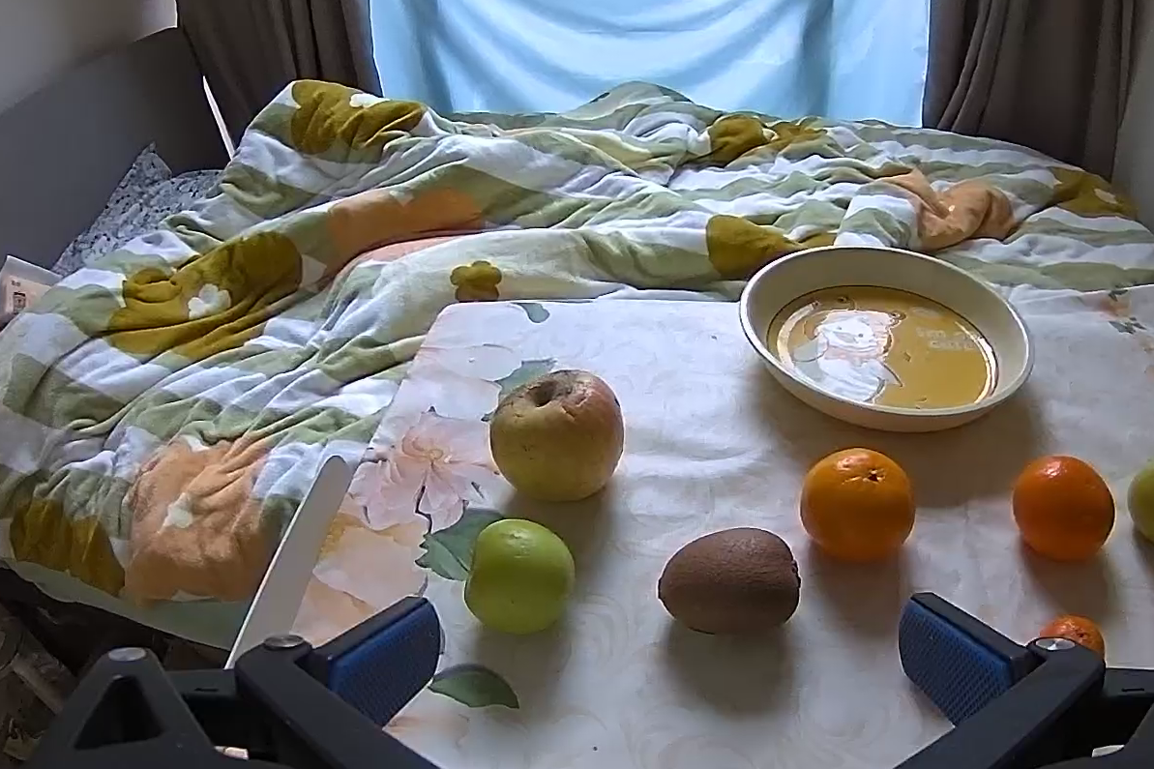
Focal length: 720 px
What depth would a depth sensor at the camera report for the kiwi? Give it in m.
Roughly 0.301m
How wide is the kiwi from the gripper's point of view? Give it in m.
Roughly 0.061m
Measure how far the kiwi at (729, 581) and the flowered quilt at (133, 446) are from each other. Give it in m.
Roughly 0.768m
